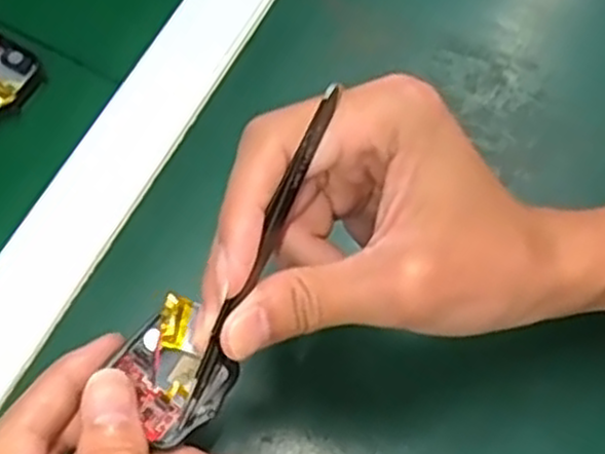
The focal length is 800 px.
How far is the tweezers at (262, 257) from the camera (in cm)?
24.9
